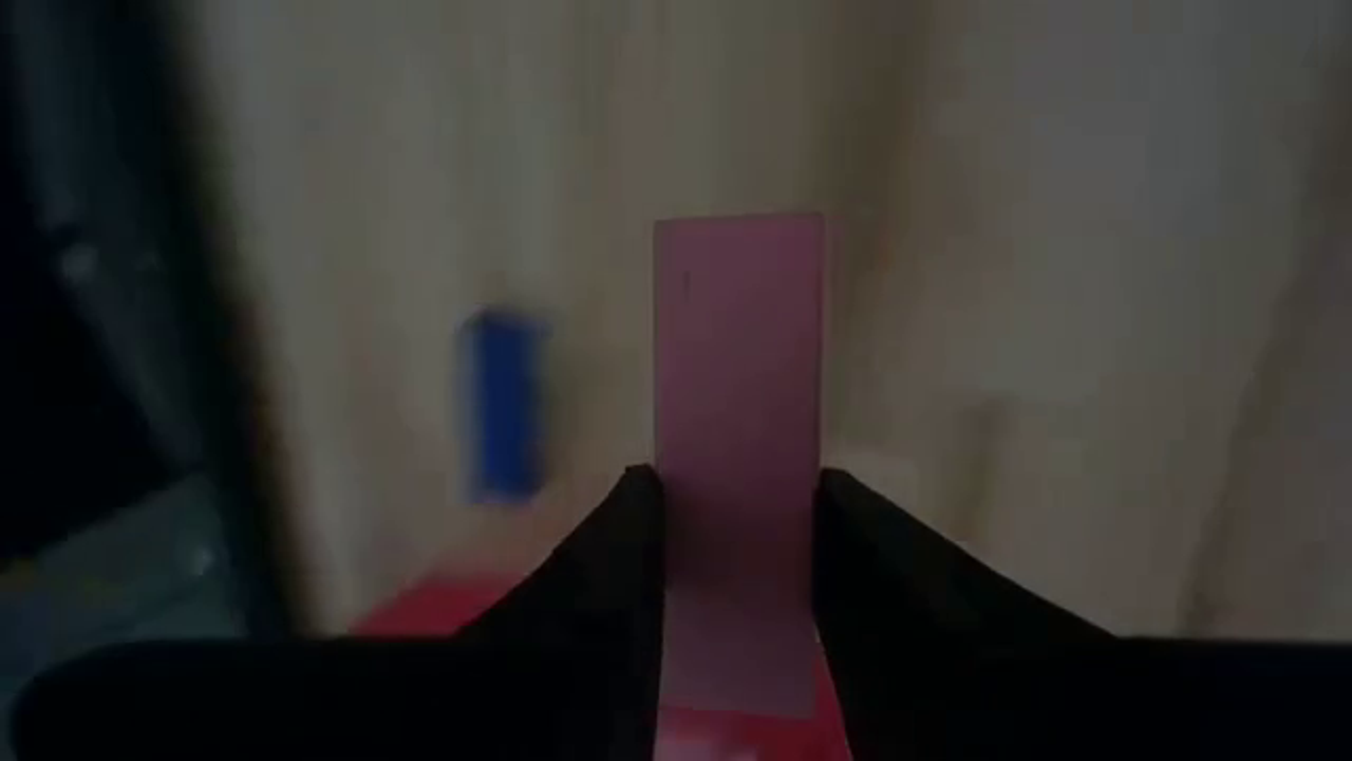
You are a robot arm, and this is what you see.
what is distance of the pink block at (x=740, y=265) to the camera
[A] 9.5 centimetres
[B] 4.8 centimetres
A
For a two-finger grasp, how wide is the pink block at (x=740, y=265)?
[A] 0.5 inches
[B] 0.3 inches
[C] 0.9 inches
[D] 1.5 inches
C
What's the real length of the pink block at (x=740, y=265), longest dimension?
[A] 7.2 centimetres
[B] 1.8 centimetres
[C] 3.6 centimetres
A
